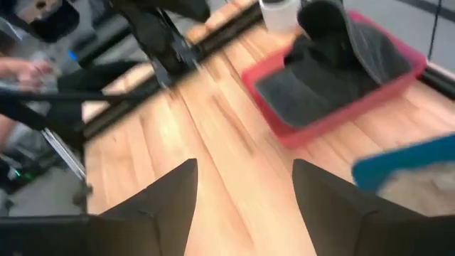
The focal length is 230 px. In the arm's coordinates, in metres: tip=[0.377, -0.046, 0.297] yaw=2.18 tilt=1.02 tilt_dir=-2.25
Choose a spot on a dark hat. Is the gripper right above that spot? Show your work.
Dark hat: pixel (334, 64)
Where the gripper would land: (316, 247)
Gap right in the image ≈ 0.095 m
Gap up in the image ≈ 0.260 m
Image right, in the arm's axes = (cos(yaw), sin(yaw)) = (cos(2.18), sin(2.18)) = (-0.572, 0.820)
Image up, in the arm's axes = (-sin(yaw), cos(yaw)) = (-0.820, -0.572)
Move = gap right · image right + gap up · image up = 0.095 · (-0.572, 0.820) + 0.260 · (-0.820, -0.572) = (-0.268, -0.071) m
Goal = tip + move = (0.377, -0.046) + (-0.268, -0.071) = (0.109, -0.117) m
Distance to move = √((-0.268)² + (-0.071)²) = 0.277 m
Lined up (within 0.02 m)? 0.277 ≥ 0.02, so no
